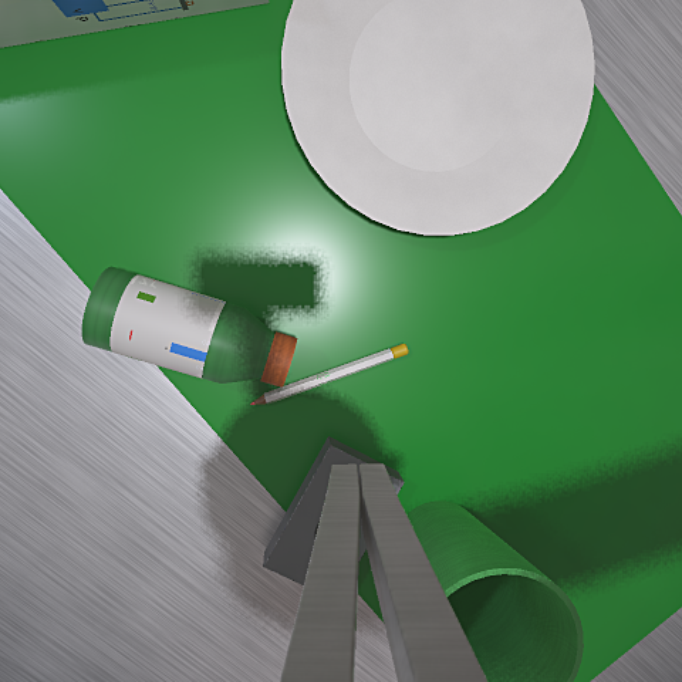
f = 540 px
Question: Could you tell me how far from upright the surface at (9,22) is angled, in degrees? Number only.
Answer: 0

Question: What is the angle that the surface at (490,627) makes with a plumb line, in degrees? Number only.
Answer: 7

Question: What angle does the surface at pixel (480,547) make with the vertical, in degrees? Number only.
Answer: 7

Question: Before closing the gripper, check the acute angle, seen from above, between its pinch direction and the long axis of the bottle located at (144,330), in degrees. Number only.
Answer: 18

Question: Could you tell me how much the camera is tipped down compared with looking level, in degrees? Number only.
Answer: 81

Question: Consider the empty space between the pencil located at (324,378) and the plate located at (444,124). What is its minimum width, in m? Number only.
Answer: 0.068

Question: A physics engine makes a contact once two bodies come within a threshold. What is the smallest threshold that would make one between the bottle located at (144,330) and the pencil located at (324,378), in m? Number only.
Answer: 0.010

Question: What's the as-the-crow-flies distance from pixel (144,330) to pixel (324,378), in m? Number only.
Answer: 0.110

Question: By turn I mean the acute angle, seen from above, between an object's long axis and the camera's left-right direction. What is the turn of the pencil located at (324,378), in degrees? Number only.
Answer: 19

